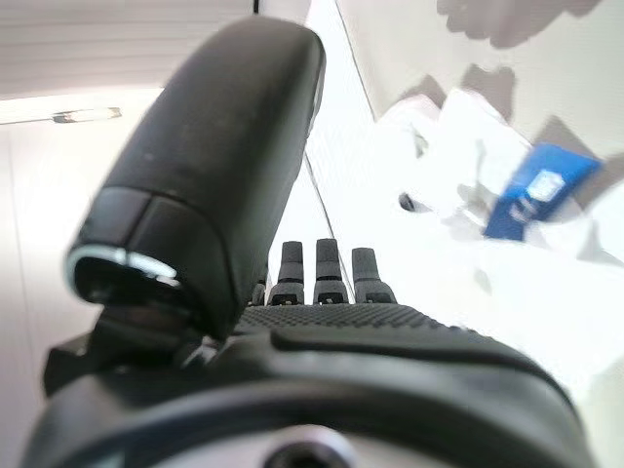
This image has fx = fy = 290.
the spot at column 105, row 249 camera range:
0.051 metres
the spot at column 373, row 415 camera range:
0.049 metres
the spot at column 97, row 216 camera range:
0.053 metres
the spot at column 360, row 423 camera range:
0.050 metres
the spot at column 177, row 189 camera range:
0.054 metres
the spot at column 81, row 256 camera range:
0.053 metres
